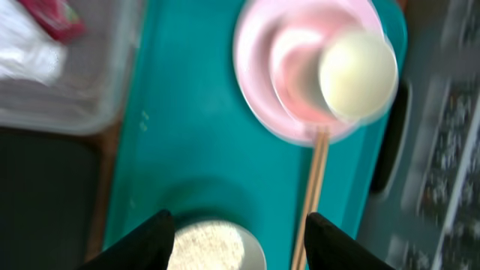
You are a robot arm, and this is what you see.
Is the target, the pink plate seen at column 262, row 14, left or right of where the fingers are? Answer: right
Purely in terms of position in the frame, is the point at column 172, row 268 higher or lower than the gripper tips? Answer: lower
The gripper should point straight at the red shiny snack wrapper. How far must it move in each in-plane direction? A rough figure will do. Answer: 0.15m to the left, then 0.07m up
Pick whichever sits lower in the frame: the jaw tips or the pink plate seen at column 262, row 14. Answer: the jaw tips
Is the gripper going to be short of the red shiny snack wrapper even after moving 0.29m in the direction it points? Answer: no
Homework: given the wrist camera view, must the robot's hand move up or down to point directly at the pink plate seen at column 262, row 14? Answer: up
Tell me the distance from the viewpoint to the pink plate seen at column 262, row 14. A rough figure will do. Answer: 0.25m
